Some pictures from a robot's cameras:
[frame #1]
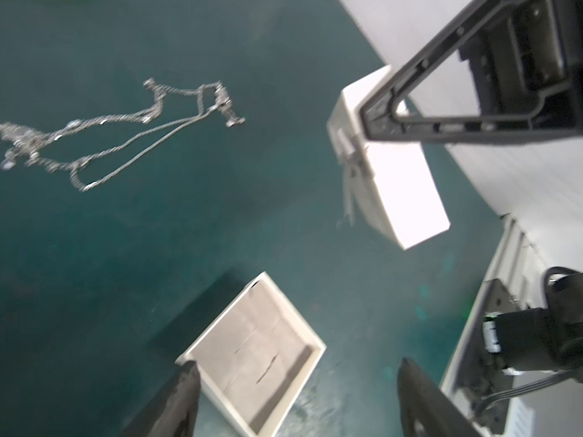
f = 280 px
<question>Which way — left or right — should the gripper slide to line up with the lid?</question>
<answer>right</answer>
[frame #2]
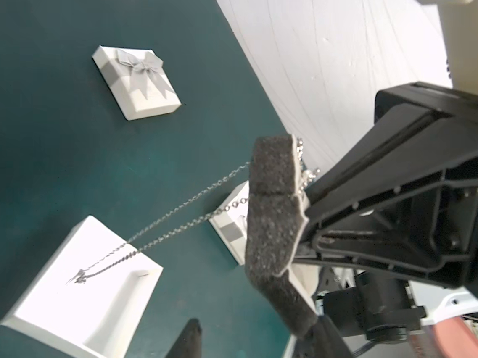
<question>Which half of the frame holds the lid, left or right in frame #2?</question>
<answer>left</answer>
